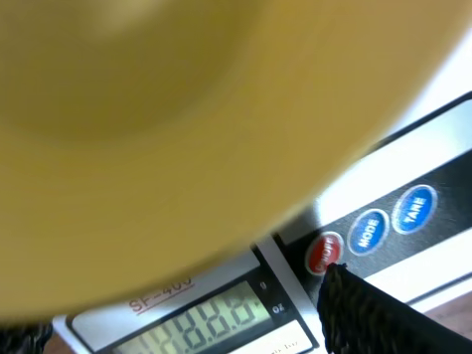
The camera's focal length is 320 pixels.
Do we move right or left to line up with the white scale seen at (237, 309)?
For alignment with the white scale seen at (237, 309), the direction of travel is right.

